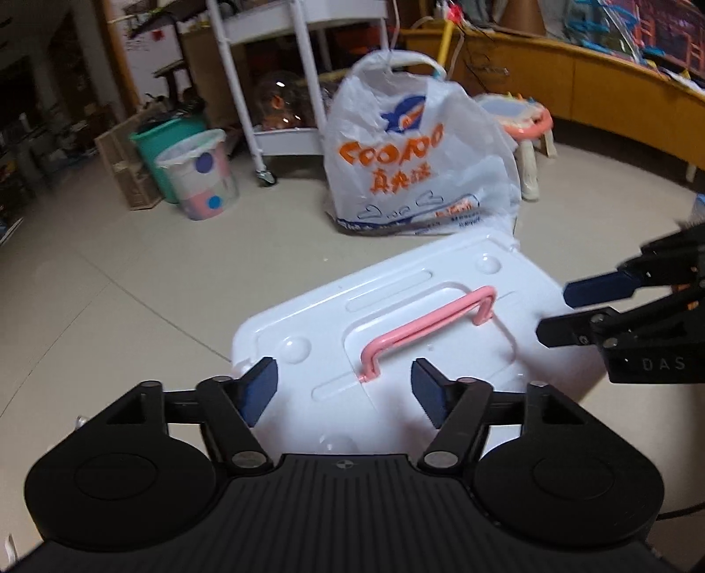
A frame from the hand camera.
- Distance, the white shopping bag seen at (419, 168) to the white plastic storage box seen at (441, 282)? I need it in centimeters.
- Approximately 29.3 cm.
- When you look at this picture and think about how far things are from the camera, which would you say is nearer, pixel (179, 120) or the white shopping bag seen at (419, 168)?
- The white shopping bag seen at (419, 168), it seems.
- depth of the dotted bin seen at (198, 181) relative to the white plastic storage box seen at (441, 282), how much more
I need it in centimeters.
- Close to 43.2 cm.
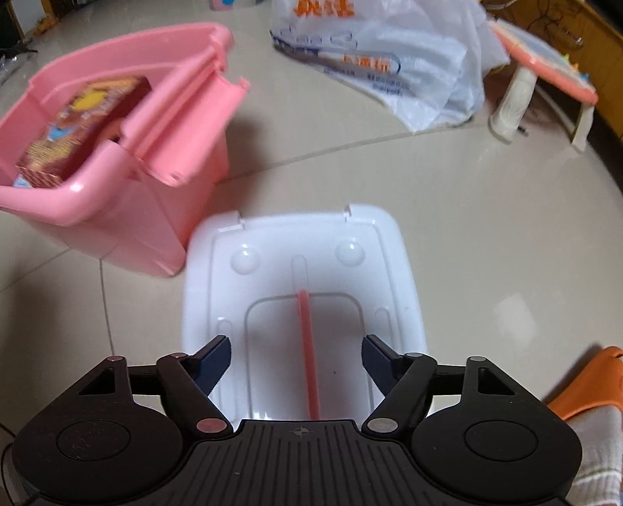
- Distance, the pink handle seen at (307, 350) to the bin seen at (116, 171)? I need it in centimeters.
- Approximately 16.3 cm.
- When you look at this picture and think about how far things are from the camera, which would you say is nearer, the pink handle seen at (307, 350) or pixel (396, 106)?
- The pink handle seen at (307, 350), it seems.
- depth of pixel (461, 289) relative to the bin seen at (116, 171), how much more
I need it in centimeters.
- Close to 15.3 cm.
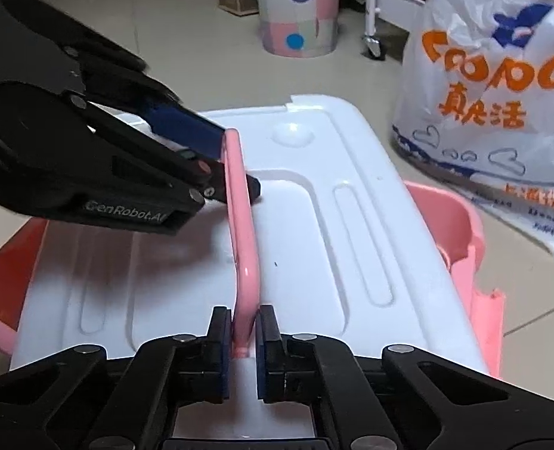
- Distance, the printed plastic bag seen at (532, 99) to the pink box seen at (468, 230)? I need it in centimeters.
- Approximately 24.9 cm.
- When you look at this picture and think about how far things are from the camera, which would you say is nearer, the printed plastic bag seen at (532, 99) or the spotted bin seen at (298, 4)?
- The printed plastic bag, it seems.
- depth of the pink box seen at (468, 230) relative to the white lid seen at (313, 206), how much more
I need it in centimeters.
- Close to 3.5 cm.
